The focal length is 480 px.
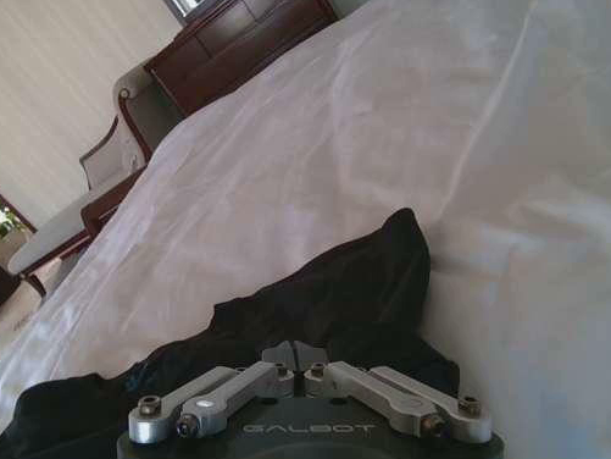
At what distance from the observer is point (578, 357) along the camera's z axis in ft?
0.73

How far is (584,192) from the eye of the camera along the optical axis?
29.0 cm

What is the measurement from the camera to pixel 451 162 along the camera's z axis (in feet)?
1.40

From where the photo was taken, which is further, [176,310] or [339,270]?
[176,310]

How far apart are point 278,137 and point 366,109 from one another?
0.19 meters

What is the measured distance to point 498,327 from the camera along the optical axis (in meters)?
0.26

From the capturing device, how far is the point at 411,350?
0.871ft

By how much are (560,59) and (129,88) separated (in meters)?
2.79

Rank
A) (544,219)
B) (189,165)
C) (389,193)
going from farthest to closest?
1. (189,165)
2. (389,193)
3. (544,219)

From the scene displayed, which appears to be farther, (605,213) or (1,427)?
(1,427)

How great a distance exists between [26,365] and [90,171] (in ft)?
11.45

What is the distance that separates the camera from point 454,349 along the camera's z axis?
26.6 cm

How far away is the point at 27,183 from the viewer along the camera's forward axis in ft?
13.20

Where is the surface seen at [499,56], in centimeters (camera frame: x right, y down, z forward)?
(20.4, -18.2, 52.8)

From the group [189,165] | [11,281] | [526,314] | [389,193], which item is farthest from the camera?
[11,281]

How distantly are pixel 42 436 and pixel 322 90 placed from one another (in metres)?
0.66

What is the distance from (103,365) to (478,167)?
42.5cm

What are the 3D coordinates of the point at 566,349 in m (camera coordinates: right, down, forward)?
(0.120, 0.056, 0.227)

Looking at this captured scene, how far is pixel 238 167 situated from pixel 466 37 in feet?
1.23

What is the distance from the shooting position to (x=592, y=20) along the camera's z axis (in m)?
0.48

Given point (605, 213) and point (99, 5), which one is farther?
point (99, 5)

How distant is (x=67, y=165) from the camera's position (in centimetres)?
392.0

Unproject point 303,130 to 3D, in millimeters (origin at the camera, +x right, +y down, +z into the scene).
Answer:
(-5, -150, 734)
